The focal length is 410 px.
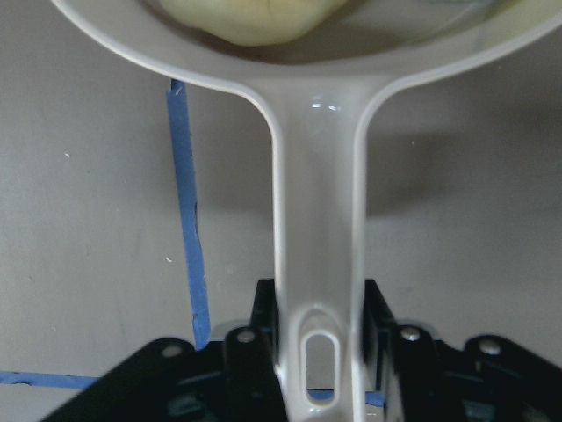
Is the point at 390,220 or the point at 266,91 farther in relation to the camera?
the point at 390,220

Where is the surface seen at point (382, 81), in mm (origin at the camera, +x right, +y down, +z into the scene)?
(33, -44, 142)

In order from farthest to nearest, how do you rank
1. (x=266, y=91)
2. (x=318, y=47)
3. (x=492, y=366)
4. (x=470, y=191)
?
1. (x=470, y=191)
2. (x=318, y=47)
3. (x=266, y=91)
4. (x=492, y=366)

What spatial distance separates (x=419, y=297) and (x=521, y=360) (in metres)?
0.125

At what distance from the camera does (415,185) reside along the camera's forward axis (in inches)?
8.00

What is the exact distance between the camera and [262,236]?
22.0 cm

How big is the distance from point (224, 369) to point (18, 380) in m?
0.246

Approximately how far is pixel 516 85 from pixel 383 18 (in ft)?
0.224

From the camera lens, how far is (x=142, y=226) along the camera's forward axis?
22.5 centimetres

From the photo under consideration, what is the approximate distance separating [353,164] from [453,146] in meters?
0.075

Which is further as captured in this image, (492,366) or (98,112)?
(98,112)

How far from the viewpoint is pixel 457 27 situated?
0.564 feet

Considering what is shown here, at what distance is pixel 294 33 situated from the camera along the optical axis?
168 millimetres

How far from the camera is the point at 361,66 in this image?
17.4cm

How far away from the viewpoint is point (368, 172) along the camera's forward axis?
0.668 ft

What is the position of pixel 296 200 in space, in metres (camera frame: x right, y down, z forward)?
(0.003, -0.003, 0.151)

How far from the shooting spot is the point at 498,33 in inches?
5.97

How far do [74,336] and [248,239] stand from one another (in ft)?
0.427

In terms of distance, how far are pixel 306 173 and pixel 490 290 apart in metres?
0.131

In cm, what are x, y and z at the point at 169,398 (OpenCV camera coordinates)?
(-2.8, 4.4, 9.5)

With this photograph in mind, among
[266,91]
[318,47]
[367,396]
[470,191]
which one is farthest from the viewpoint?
[367,396]

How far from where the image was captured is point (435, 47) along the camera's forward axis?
0.167 metres

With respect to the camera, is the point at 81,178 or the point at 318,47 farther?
the point at 81,178
